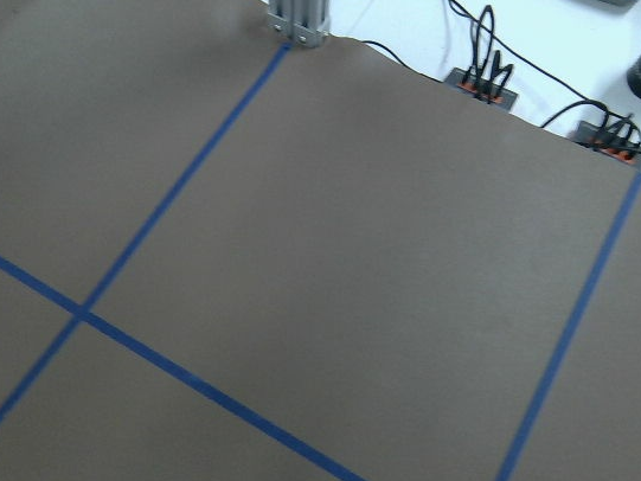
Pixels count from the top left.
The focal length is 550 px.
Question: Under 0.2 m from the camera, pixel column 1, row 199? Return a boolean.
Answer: false

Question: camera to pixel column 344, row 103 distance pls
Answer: 59.5 cm

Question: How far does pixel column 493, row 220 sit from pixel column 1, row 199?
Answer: 49.0 cm

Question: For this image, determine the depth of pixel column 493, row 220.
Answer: 54.3 cm

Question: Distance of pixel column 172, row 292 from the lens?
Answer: 50.6 cm

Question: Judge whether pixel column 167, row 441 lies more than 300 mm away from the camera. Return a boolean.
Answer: true

